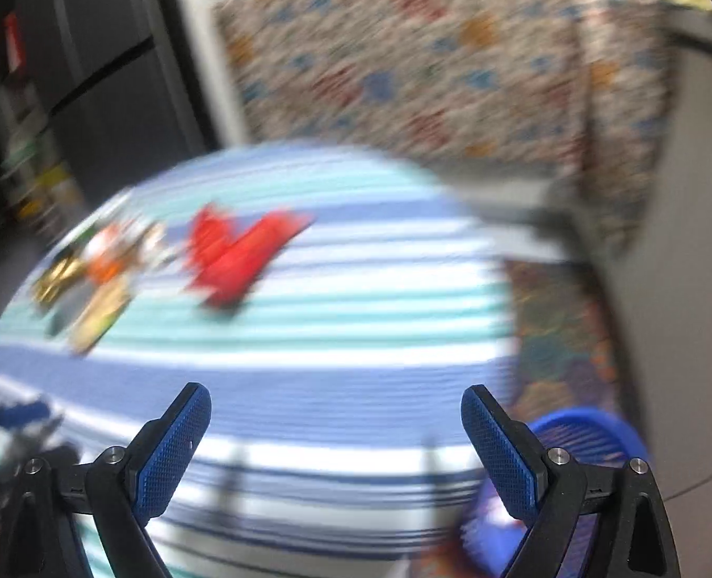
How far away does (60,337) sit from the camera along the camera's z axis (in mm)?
241

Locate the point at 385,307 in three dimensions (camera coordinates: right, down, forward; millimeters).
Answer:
(21, 13, 231)

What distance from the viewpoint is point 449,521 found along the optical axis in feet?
0.41

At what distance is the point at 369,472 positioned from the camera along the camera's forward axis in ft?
0.50

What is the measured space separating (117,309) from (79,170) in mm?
1388

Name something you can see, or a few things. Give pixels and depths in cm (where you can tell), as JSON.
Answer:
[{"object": "dark cabinet", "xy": [74, 81]}, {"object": "crumpled red wrapper", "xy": [237, 254], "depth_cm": 24.5}, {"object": "blue basket", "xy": [584, 443]}]

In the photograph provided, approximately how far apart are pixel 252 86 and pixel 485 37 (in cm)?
63.8

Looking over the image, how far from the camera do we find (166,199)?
16.56 inches

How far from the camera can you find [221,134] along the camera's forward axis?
2.691ft

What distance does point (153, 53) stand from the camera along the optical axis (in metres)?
0.62

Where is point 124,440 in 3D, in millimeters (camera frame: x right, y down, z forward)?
(-162, 107, 166)

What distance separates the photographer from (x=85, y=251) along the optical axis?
0.25 meters

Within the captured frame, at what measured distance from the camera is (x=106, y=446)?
6.35 inches

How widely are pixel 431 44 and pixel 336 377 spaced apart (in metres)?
0.79

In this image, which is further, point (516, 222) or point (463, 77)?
point (516, 222)

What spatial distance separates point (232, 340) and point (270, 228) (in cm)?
10.8

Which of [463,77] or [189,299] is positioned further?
[463,77]

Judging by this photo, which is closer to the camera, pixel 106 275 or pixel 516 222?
pixel 106 275
